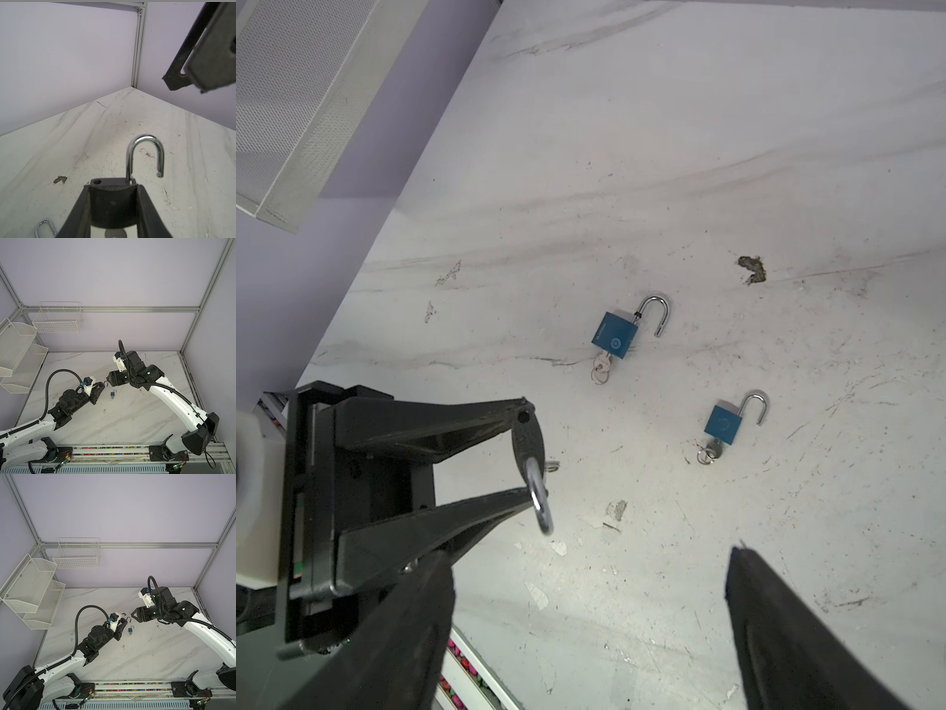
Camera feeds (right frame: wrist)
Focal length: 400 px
the ringed key near (600, 367) left or right of hand - right
tool tip to the ringed key near (600, 367) along axis - 29cm
